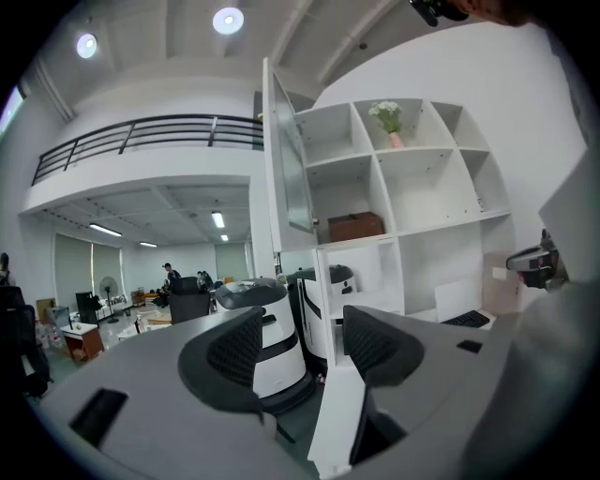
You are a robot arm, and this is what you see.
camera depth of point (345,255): 1.66 m.
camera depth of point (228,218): 3.33 m.
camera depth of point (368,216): 0.51 m.
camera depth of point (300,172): 0.43 m.
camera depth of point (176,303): 1.07 m.
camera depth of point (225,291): 0.89 m.
